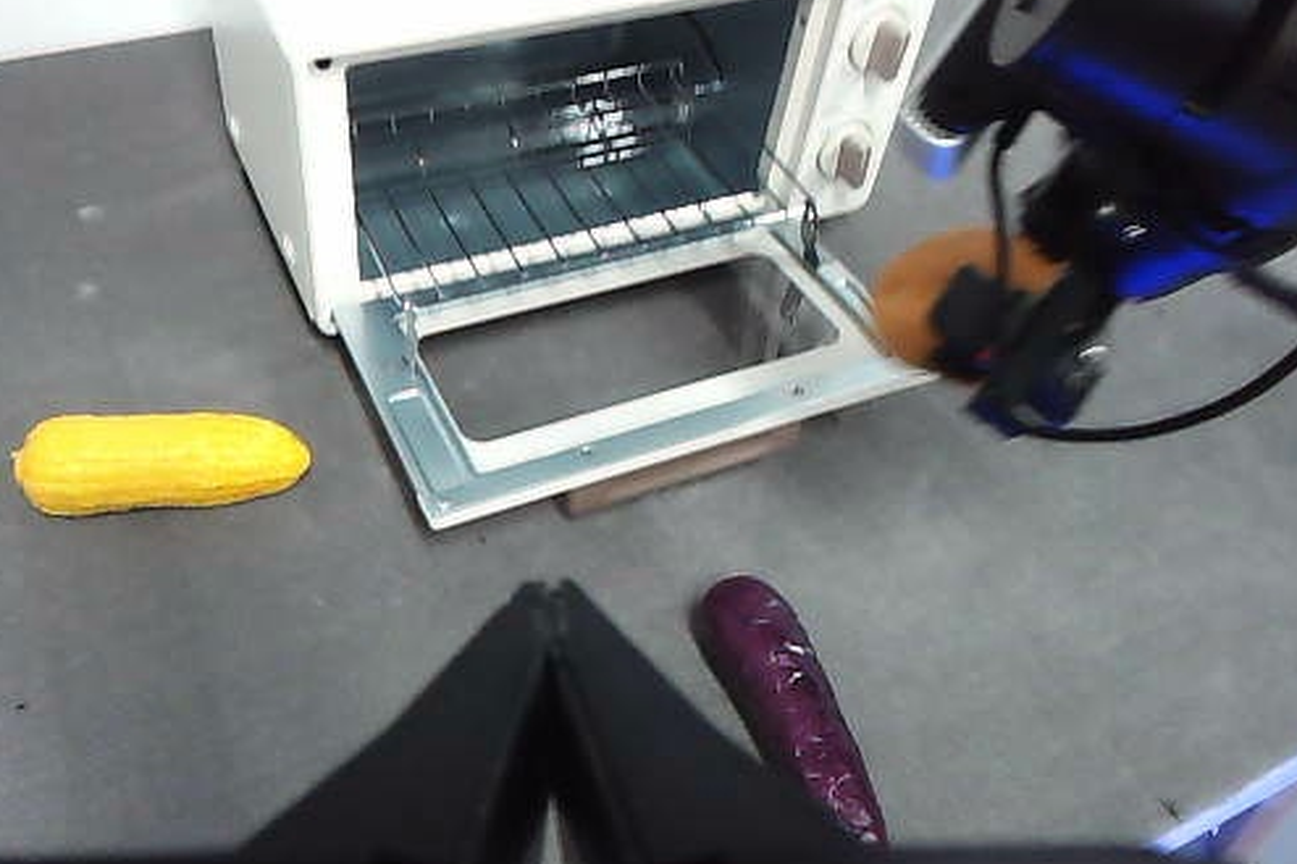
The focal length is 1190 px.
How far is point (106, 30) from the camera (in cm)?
87.1
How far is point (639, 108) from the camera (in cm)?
78.7
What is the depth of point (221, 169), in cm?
78.2
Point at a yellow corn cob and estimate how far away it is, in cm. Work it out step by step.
Pixel: (82, 463)
Edges: (14, 467), (308, 460)
Apparent size = sqrt((308 - 14)^2 + (467 - 460)^2) = 294 px
Real size: about 13.5 cm
Distance = focal length * real size / apparent size = 1190 * 13.5 / 294 = 54.6 cm
